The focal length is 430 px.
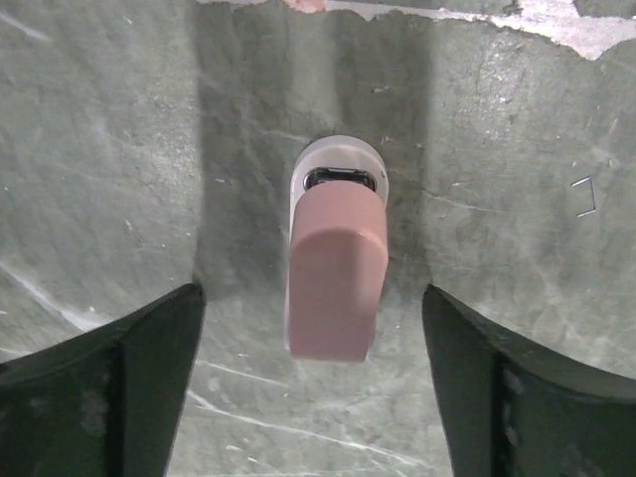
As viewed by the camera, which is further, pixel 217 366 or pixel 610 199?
pixel 217 366

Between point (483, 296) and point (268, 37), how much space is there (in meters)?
0.11

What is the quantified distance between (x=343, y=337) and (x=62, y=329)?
0.390 feet

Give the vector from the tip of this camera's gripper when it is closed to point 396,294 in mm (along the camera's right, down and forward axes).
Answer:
(30, 1, 1)

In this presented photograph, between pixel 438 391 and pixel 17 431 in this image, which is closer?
pixel 17 431

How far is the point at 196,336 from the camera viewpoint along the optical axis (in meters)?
0.15

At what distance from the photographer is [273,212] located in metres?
0.13

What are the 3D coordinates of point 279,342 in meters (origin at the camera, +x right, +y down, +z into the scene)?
(-0.015, 0.040, 0.166)

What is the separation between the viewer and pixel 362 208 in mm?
92

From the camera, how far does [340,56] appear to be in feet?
0.35

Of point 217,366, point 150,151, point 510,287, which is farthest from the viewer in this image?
point 217,366

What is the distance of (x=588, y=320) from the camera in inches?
6.10

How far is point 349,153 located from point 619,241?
0.312ft

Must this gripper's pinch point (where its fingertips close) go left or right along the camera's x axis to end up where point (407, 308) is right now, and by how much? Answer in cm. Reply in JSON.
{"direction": "right", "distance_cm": 3.5}

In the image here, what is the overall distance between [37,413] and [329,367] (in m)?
0.12

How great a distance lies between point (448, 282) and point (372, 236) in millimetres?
69

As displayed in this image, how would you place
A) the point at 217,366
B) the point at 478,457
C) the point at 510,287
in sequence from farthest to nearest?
the point at 217,366 > the point at 510,287 > the point at 478,457

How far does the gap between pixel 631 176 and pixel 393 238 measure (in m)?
0.07

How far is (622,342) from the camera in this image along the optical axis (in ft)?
0.53

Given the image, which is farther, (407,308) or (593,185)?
(407,308)

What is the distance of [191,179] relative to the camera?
0.13 meters

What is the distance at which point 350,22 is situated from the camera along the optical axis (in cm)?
10.4

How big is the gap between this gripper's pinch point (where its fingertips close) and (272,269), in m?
0.01

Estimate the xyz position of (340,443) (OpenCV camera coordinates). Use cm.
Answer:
(1.1, 9.8, 20.4)

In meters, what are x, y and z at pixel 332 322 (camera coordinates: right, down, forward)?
(0.004, 0.021, 0.108)

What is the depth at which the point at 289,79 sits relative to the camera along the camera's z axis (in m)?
0.11

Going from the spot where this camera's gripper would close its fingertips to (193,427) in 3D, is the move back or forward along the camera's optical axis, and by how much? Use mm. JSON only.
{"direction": "forward", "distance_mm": 51}
